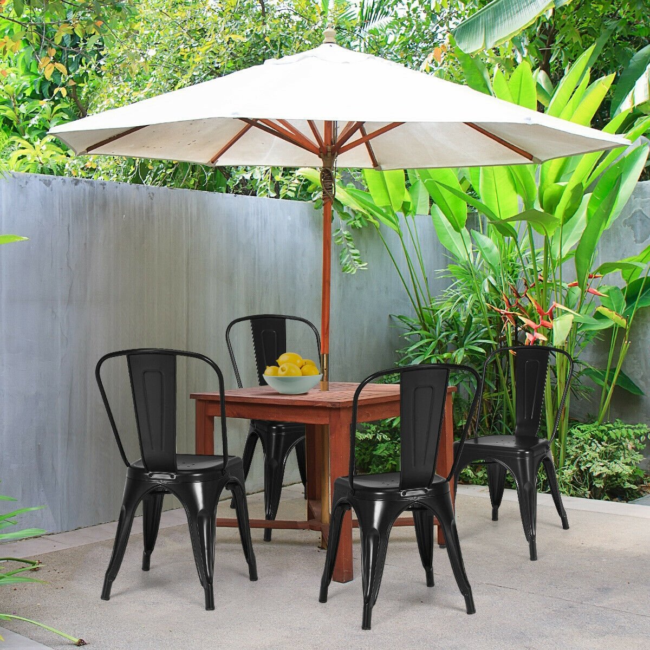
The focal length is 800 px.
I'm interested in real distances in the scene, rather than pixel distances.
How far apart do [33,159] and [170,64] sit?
77.2 inches

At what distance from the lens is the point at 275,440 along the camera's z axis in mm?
4059

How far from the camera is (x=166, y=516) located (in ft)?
14.4

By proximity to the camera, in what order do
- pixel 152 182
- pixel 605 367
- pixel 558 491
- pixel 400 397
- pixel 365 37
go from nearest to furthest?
1. pixel 400 397
2. pixel 558 491
3. pixel 605 367
4. pixel 152 182
5. pixel 365 37

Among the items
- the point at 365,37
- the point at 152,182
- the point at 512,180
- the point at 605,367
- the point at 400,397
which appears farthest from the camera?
the point at 365,37

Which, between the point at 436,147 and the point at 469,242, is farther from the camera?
the point at 469,242

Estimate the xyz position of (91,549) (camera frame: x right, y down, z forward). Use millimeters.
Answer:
(-1082, 1042, 3693)

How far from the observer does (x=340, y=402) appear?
317 cm

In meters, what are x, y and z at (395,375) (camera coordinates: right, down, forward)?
(0.53, 0.38, 5.98)

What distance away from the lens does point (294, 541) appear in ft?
12.7

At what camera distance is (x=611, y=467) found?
4.81m

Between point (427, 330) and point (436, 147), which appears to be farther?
point (427, 330)

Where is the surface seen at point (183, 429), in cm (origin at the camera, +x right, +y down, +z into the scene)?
(-81, 60, 456)

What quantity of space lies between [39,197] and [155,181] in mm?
3509

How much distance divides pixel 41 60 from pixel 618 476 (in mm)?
4428

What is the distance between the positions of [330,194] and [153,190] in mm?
1201

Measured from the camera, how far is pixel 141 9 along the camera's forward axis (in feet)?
24.5

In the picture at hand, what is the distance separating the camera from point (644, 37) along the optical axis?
8539 mm

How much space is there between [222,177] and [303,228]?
2.43 m

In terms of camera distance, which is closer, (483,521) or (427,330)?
(483,521)

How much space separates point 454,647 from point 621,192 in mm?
3228

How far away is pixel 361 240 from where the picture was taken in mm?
5840

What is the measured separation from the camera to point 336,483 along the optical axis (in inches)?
118
